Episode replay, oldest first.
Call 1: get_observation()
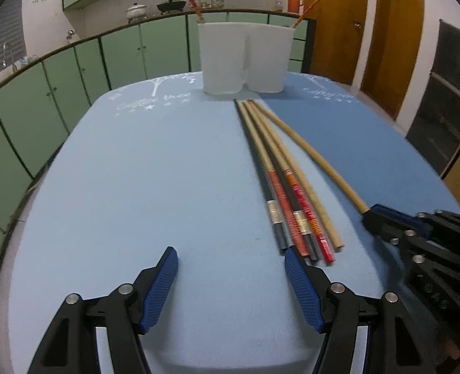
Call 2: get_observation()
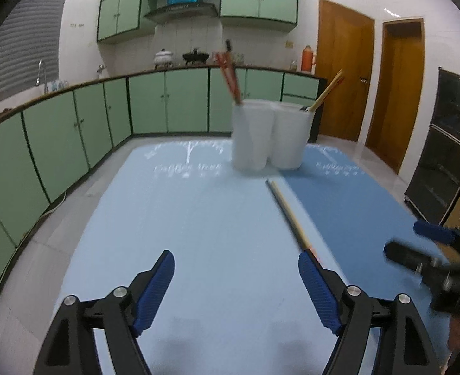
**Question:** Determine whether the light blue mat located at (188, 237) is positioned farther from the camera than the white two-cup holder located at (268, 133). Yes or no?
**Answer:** no

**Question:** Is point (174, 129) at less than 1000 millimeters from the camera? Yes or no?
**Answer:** no

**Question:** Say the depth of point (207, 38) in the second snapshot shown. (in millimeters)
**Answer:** 1853 millimeters

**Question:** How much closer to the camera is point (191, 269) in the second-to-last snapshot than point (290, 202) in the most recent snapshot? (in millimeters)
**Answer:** 168 millimeters

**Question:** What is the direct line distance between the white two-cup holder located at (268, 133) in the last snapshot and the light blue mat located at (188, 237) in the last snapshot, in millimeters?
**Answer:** 222 millimeters

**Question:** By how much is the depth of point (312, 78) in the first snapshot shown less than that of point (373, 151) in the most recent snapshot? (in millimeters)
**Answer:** 1731 millimeters

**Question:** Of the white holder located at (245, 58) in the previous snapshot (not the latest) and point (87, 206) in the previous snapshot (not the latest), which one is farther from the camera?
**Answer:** the white holder located at (245, 58) in the previous snapshot (not the latest)

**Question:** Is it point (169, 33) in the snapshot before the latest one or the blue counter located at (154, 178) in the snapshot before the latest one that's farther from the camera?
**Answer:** point (169, 33) in the snapshot before the latest one

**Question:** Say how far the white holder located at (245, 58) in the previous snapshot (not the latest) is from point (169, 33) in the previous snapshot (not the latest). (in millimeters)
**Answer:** 1758 millimeters

